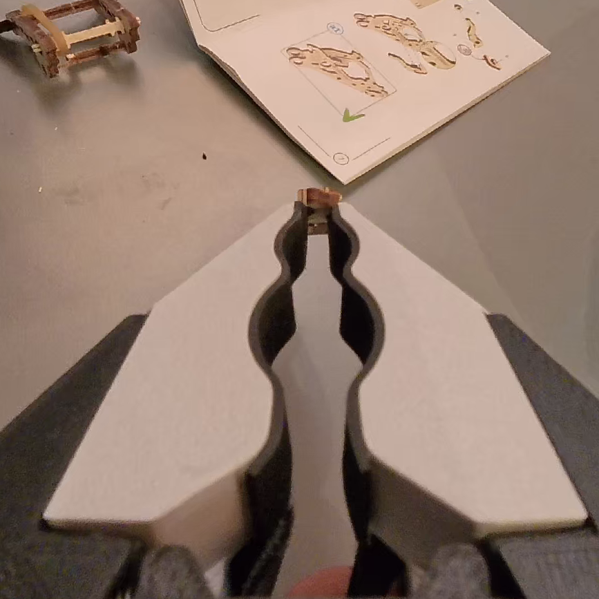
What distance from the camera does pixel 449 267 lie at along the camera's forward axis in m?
0.208

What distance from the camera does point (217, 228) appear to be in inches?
7.70

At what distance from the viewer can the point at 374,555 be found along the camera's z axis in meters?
0.156

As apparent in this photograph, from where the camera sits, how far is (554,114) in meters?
0.261

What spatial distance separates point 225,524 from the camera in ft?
0.235

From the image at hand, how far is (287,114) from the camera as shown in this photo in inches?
8.61

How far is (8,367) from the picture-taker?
0.530 feet

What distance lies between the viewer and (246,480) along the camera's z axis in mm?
70
